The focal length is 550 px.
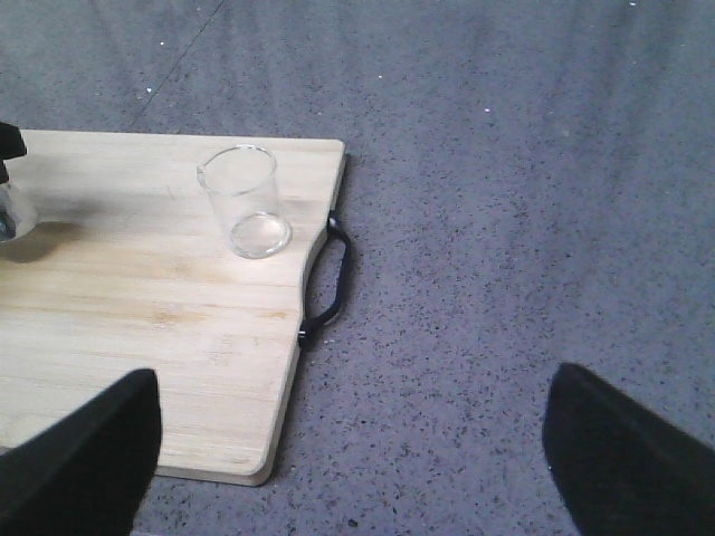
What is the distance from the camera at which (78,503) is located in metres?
0.07

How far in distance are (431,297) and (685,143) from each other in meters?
0.27

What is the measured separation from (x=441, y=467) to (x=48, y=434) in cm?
23.4

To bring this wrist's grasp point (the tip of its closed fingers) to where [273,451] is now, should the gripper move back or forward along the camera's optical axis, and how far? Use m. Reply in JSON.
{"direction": "forward", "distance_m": 0.162}

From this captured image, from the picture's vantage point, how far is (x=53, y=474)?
72 mm

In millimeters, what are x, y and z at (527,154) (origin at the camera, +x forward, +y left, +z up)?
(454, -137, 84)

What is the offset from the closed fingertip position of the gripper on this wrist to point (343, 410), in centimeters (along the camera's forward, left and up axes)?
(18.9, 1.1, -5.4)

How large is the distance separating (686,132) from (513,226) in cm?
19.2

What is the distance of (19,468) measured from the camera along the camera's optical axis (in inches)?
2.98

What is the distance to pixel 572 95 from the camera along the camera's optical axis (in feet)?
1.67

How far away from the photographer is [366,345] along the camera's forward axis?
0.34 meters

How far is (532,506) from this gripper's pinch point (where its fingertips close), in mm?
193

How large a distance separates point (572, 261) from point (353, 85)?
0.29m

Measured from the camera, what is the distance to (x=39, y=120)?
0.53m

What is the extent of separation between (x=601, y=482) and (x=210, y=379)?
254mm

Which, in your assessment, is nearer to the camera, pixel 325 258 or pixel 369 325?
pixel 369 325

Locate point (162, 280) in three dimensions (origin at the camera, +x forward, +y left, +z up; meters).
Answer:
(0.358, 0.130, -0.016)

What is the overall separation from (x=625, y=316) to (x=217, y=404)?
248 millimetres

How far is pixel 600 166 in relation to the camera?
0.44 m

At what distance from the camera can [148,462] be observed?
3.63 inches

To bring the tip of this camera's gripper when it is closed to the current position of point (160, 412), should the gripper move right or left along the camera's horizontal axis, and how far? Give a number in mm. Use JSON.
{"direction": "left", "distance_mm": 36}

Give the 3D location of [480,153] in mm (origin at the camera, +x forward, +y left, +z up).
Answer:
(459, -100, 86)

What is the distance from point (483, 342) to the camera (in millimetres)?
333

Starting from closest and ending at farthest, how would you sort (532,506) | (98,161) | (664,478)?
(664,478), (532,506), (98,161)

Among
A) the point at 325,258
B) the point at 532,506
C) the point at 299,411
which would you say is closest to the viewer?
the point at 532,506

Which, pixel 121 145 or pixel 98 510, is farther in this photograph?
pixel 121 145

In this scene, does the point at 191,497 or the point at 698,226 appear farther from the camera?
the point at 698,226
